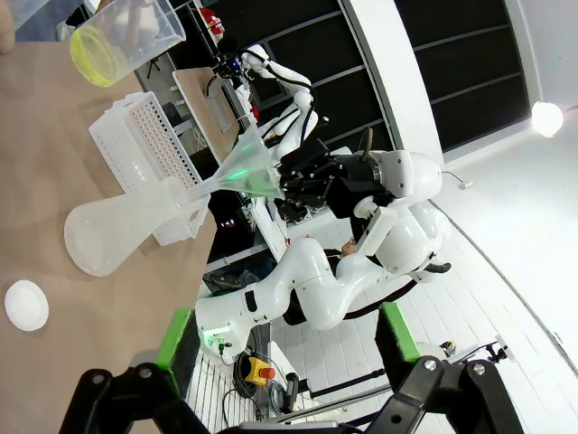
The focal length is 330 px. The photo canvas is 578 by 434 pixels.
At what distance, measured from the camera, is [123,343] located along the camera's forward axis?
0.39 meters

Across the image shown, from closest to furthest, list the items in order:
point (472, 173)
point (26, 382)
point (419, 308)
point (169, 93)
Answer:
1. point (26, 382)
2. point (419, 308)
3. point (169, 93)
4. point (472, 173)

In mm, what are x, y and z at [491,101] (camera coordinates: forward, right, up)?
(4614, 3544, 2098)

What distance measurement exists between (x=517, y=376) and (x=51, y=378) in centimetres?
286.6

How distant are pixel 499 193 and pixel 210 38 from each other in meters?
4.34

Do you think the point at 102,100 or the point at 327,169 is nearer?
the point at 327,169

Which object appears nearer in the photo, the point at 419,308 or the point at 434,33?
the point at 419,308

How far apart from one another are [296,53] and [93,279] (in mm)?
4779

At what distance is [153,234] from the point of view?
58.7 centimetres

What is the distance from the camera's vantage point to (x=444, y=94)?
178.26 inches

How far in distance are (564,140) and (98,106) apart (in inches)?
242.18

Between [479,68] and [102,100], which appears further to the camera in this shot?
[479,68]

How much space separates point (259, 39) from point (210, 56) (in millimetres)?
754

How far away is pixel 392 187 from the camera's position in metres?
0.42

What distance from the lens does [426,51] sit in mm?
4197

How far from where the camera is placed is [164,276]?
1.876ft

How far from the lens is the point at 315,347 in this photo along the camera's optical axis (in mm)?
3068

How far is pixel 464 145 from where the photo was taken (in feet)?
16.18

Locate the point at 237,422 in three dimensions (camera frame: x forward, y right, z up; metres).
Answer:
(0.814, -0.145, -0.576)

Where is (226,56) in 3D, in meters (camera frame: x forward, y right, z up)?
(3.644, -0.758, 2.059)

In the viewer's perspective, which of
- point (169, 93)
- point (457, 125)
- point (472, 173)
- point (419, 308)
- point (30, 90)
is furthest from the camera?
point (457, 125)

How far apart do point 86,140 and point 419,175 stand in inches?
21.20

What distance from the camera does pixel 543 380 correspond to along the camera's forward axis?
5.786 ft
